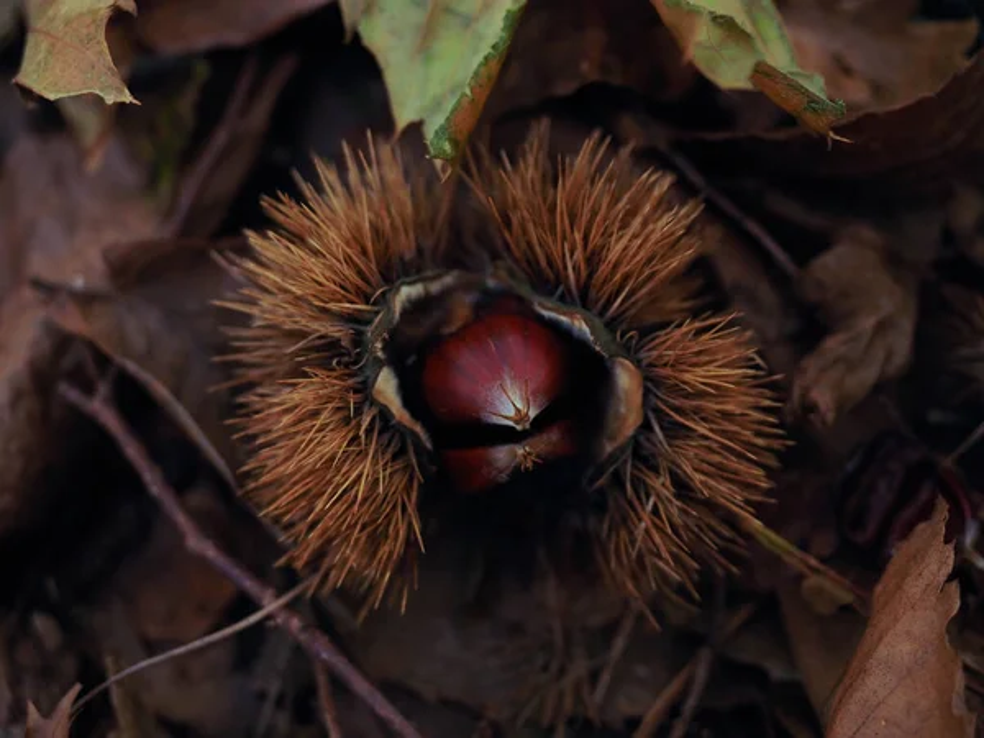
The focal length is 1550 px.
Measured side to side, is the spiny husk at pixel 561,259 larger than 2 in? yes
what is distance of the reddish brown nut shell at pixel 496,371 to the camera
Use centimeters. 25.8
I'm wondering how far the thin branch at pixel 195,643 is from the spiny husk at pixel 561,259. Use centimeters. 9.4
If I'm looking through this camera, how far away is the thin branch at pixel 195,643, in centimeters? 27.6
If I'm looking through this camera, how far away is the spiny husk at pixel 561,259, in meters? 0.268
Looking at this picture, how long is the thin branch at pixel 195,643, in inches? 1.8
